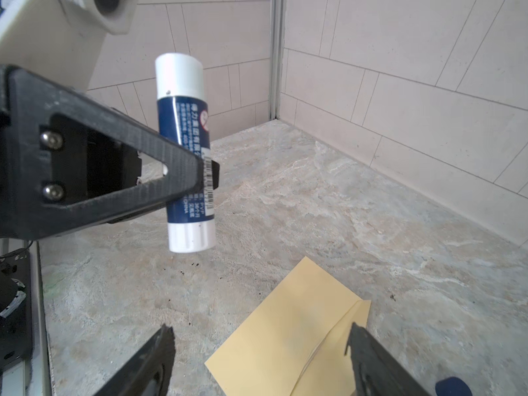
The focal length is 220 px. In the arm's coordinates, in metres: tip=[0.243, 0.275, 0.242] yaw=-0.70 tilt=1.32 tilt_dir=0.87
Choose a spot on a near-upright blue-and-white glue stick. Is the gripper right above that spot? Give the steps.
Near-upright blue-and-white glue stick: at (183, 120)
Going straight down, the gripper lands: below the image
Gap right in the image ≈ -0.035 m
Gap up in the image ≈ 0.068 m
Image right, in the arm's axes = (cos(yaw), sin(yaw)) = (cos(-0.70), sin(-0.70)) = (0.765, -0.644)
Image up, in the arm's axes = (-sin(yaw), cos(yaw)) = (0.644, 0.765)
Move = gap right × image right + gap up × image up = -0.035 × (0.765, -0.644) + 0.068 × (0.644, 0.765) = (0.017, 0.075) m
Goal = tip + move = (0.243, 0.275) + (0.017, 0.075) = (0.260, 0.350) m
Distance to move = √(0.017² + 0.075²) = 0.077 m
Lined up (within 0.02 m)? 0.077 ≥ 0.02, so no
